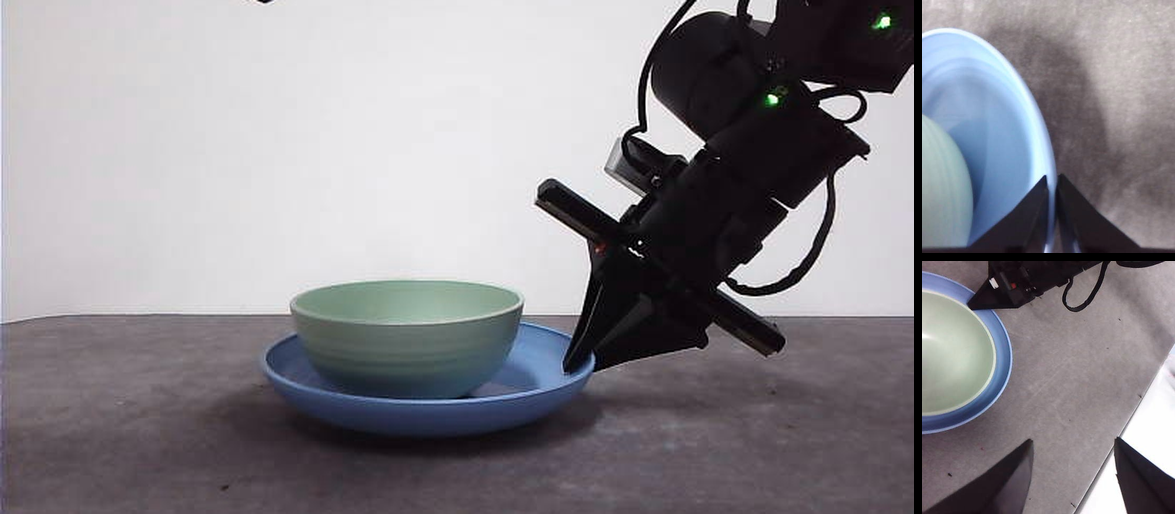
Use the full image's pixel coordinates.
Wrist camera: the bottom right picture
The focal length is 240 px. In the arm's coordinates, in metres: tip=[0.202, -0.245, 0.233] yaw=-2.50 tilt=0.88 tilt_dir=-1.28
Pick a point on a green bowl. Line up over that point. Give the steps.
Green bowl: pixel (944, 350)
Where the gripper would land: (1012, 480)
Offset right in the image ≈ -0.104 m
Offset up in the image ≈ 0.149 m
Image right, in the arm's axes = (cos(yaw), sin(yaw)) = (cos(-2.50), sin(-2.50)) = (-0.801, -0.598)
Image up, in the arm's axes = (-sin(yaw), cos(yaw)) = (0.598, -0.801)
Move = offset right × image right + offset up × image up = -0.104 × (-0.801, -0.598) + 0.149 × (0.598, -0.801) = (0.172, -0.057) m
New position = tip + move = (0.202, -0.245) + (0.172, -0.057) = (0.374, -0.302) m
Distance to move = √(0.172² + (-0.057)²) = 0.181 m
Lined up to begin with (within 0.02 m)? 0.181 ≥ 0.02, so no
